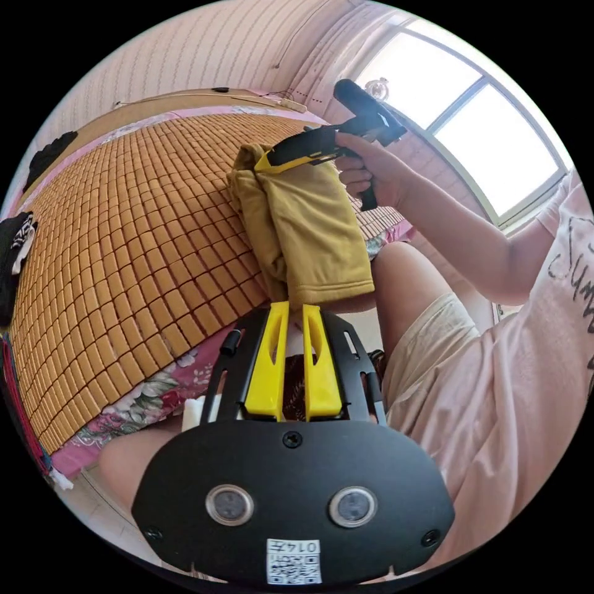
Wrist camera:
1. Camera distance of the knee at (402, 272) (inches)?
13.3
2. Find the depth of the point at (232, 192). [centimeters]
25.7
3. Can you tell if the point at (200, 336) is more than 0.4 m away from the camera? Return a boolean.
False
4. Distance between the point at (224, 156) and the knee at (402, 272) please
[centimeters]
49.4
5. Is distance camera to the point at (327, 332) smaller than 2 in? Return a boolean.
False
